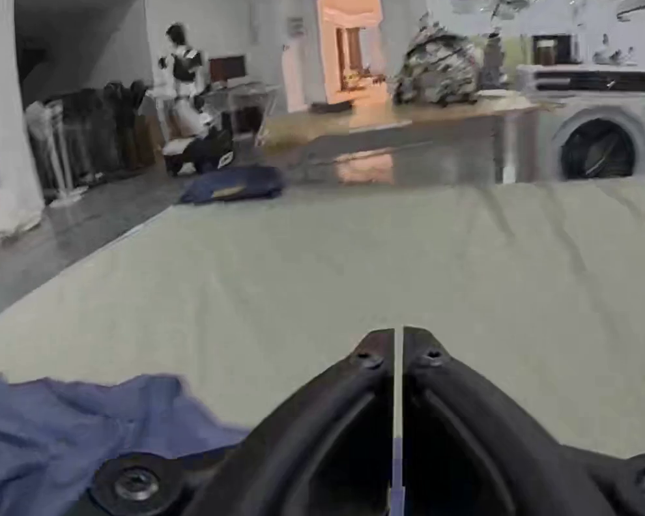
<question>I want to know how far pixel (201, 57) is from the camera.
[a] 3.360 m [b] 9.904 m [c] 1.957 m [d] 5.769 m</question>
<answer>a</answer>
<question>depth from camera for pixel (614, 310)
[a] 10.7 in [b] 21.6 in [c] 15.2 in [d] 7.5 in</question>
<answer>c</answer>
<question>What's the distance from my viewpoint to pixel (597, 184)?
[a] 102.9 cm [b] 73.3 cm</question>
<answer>b</answer>
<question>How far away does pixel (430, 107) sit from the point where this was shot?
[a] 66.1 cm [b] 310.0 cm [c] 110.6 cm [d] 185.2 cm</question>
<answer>c</answer>
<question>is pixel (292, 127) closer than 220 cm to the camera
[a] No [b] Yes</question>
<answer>b</answer>
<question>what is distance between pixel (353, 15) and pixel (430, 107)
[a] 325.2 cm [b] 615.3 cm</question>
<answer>b</answer>
